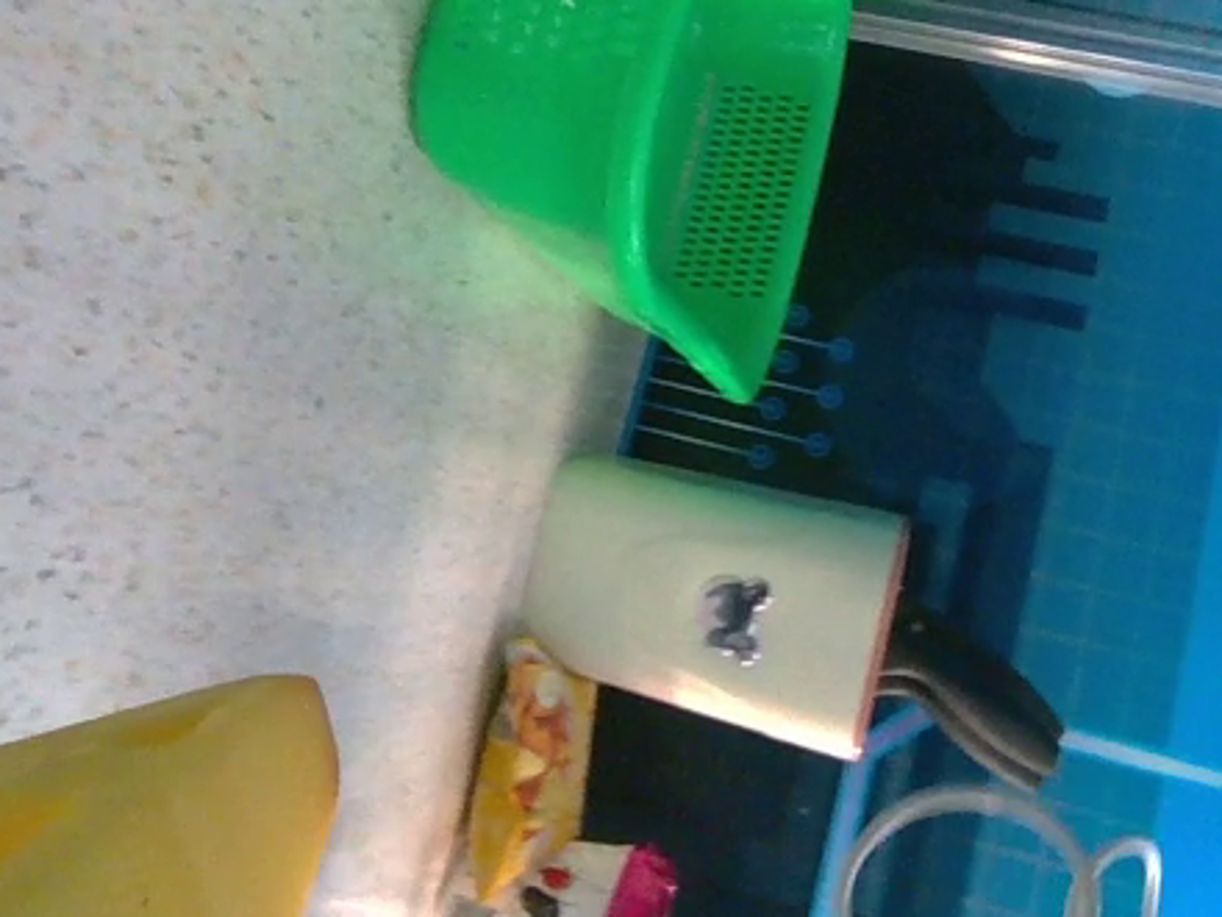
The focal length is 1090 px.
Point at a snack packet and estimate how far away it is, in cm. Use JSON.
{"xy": [526, 812], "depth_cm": 56.6}
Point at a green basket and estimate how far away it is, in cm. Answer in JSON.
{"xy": [637, 118], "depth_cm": 31.5}
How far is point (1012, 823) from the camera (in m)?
0.721
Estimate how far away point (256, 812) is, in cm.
8.2
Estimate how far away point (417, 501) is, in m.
0.449
